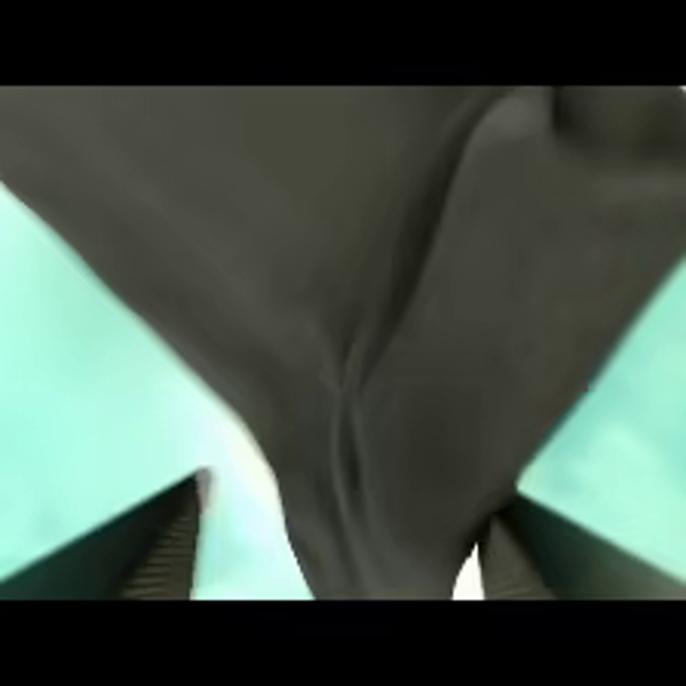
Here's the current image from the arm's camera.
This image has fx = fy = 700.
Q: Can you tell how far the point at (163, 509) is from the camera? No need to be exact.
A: 14 cm
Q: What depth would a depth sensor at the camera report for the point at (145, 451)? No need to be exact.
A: 34 cm
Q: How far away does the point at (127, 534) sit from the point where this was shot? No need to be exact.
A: 13 cm
